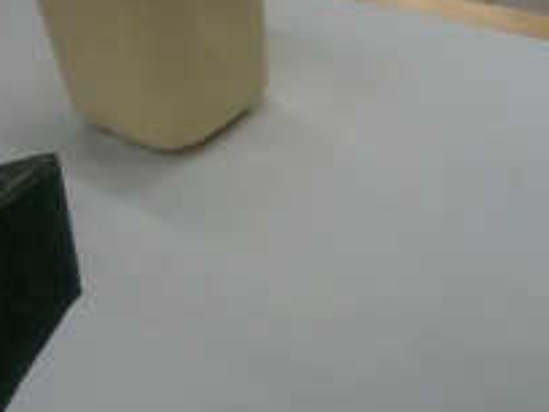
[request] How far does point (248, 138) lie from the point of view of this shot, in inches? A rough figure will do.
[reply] 12 in
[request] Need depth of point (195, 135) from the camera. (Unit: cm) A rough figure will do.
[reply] 28 cm
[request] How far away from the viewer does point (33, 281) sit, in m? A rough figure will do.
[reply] 0.08 m
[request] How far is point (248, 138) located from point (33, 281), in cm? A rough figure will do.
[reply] 22 cm
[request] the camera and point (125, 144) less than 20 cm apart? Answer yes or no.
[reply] no
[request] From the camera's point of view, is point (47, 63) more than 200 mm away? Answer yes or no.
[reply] yes
